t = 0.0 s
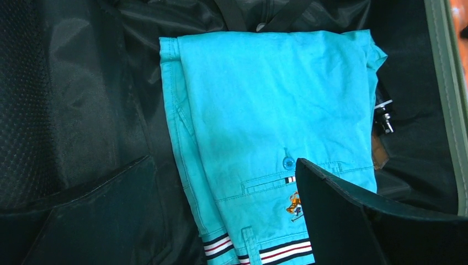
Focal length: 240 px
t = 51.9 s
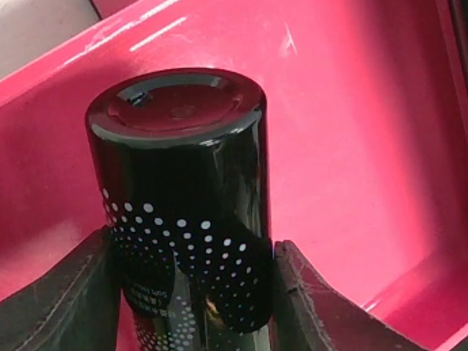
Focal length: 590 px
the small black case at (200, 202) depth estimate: 12 cm
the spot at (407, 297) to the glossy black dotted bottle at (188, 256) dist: 14 cm
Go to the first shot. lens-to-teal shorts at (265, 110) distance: 29 cm
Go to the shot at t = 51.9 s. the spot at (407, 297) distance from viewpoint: 23 cm
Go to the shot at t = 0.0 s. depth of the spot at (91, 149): 19 cm
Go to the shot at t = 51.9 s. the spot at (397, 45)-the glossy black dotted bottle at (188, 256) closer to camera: the glossy black dotted bottle at (188, 256)
